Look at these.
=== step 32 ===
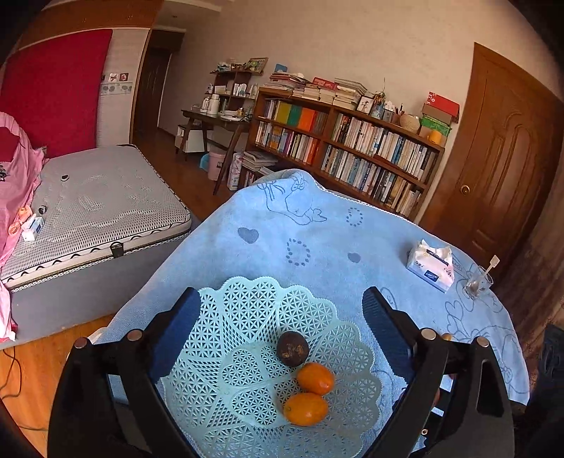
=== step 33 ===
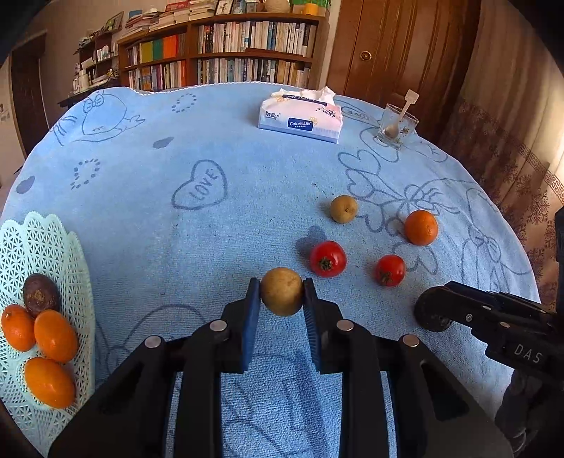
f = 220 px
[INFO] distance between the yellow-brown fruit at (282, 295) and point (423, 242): 0.17m
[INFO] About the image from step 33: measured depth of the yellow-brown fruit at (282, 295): 0.11m
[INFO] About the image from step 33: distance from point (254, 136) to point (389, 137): 0.27m
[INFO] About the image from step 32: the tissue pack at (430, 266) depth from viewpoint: 0.40m
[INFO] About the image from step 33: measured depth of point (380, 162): 0.30m
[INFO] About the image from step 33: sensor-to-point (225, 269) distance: 0.16m
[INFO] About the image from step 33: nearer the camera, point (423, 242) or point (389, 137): point (423, 242)
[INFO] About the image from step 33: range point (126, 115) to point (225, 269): 0.39m
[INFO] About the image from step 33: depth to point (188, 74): 1.09m
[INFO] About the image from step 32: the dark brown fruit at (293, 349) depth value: 0.21m
